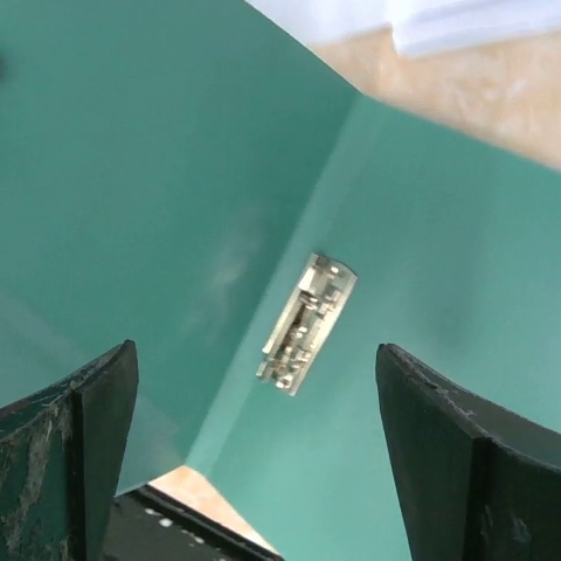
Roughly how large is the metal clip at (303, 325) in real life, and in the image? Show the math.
True size ≈ 9.9 cm
Edges: (274, 382), (337, 262)
Apparent size = sqrt((337 - 274)^2 + (382 - 262)^2) = 136 px
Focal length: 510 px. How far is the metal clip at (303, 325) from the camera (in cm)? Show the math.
Depth = focal length * true size / apparent size = 510 * 9.9 / 136 = 37.1 cm
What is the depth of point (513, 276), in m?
0.29
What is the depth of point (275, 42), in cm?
25.1
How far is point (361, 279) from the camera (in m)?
0.34
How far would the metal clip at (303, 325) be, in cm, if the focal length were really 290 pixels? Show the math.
Depth = focal length * true size / apparent size = 290 * 9.9 / 136 = 21.1 cm
